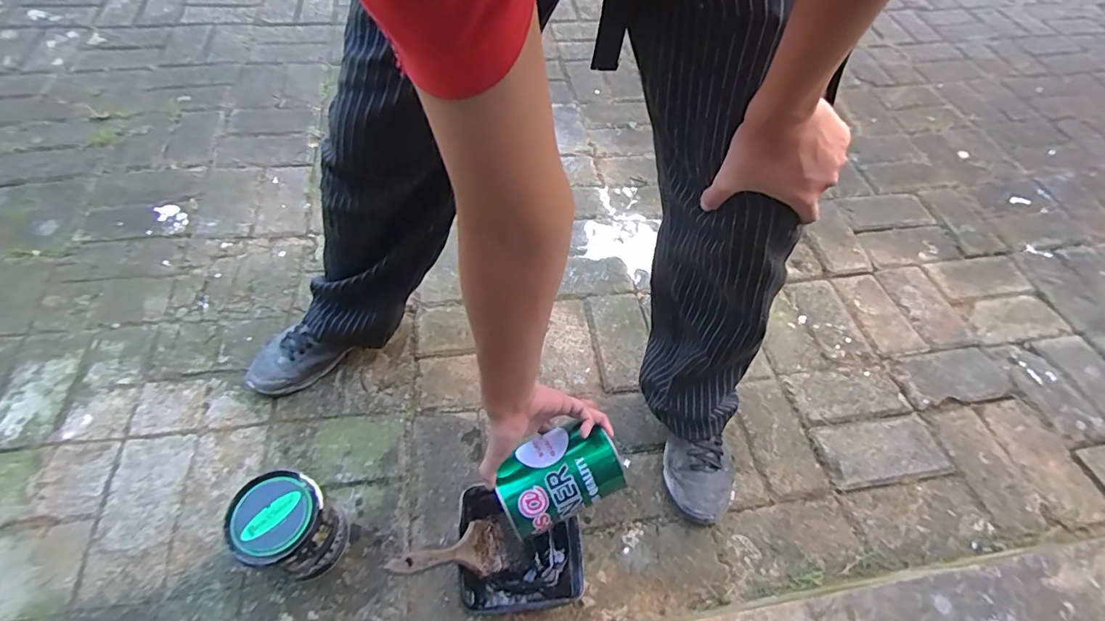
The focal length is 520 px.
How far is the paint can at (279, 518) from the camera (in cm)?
66.3
